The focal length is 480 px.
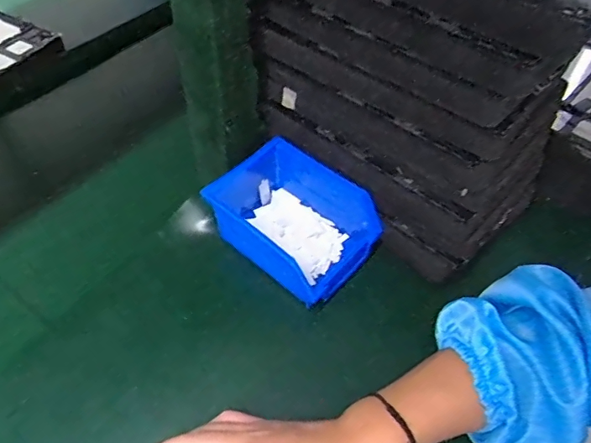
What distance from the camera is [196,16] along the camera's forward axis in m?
0.465

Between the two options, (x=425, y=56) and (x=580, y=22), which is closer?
(x=580, y=22)

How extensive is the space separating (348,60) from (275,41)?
0.265 ft

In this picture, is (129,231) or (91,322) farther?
(129,231)

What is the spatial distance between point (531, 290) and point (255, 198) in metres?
0.281

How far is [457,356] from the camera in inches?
14.67

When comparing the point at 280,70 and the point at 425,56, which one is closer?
the point at 425,56

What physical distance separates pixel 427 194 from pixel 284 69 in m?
0.170

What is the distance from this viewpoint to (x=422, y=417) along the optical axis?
343 mm

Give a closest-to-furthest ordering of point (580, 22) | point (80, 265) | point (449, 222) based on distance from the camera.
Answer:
1. point (580, 22)
2. point (449, 222)
3. point (80, 265)

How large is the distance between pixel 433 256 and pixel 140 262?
0.283 m

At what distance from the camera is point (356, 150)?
0.426 meters

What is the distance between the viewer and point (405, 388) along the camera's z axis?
0.363 m

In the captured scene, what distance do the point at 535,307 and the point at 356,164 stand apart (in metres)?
0.186

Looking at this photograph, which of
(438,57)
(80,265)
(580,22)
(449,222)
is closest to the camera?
(580,22)

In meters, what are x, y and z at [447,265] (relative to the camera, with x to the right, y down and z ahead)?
(0.140, 0.041, 0.443)

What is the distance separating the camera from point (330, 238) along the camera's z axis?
490mm

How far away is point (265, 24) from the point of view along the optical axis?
1.365ft

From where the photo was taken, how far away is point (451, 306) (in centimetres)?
40.6

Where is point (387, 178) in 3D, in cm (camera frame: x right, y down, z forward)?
(8.0, -3.8, 41.9)

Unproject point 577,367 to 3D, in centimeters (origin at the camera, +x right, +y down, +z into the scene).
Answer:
(19.5, 10.2, 33.4)

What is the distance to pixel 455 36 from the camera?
0.991 ft

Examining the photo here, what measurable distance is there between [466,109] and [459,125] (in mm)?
13
